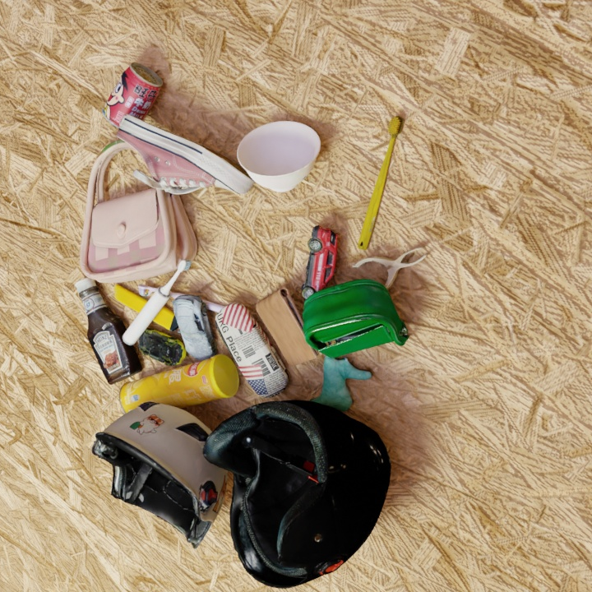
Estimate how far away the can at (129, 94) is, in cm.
122.1
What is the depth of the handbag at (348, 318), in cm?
106.4
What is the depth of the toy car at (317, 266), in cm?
110.2
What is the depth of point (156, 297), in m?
1.245
